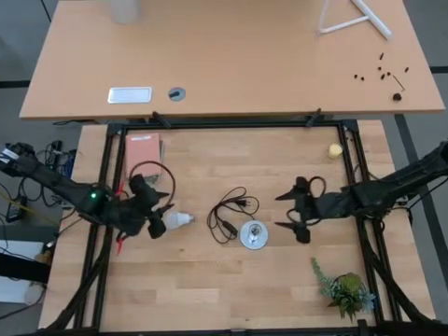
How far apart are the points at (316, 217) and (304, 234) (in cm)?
6.0
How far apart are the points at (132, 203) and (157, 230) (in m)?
0.100
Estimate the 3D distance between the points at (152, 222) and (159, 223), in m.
0.019
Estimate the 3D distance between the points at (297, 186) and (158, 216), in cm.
40.5
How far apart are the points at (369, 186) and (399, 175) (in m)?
0.073
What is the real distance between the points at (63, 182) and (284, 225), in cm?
59.1
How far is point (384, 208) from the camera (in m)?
0.885
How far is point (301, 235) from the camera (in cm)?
80.4
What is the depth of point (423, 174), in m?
0.710
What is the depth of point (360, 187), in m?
0.773
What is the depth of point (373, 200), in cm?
75.1
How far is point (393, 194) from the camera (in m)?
0.867
